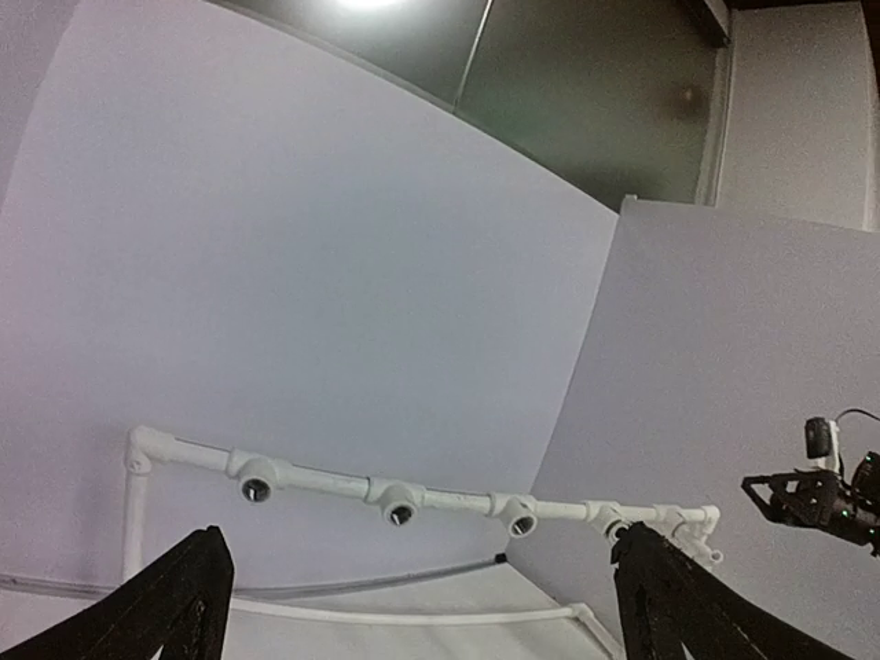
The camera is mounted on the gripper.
- Sliding the white tee fitting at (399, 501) straight sideways in the image until it meets the dark round socket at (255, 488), which direction would it travel: left or right?
- Left
- If the gripper closed right now aiming at the dark round socket, on which side of the dark round socket, from the camera's view, would the gripper close, left or right?
- Right
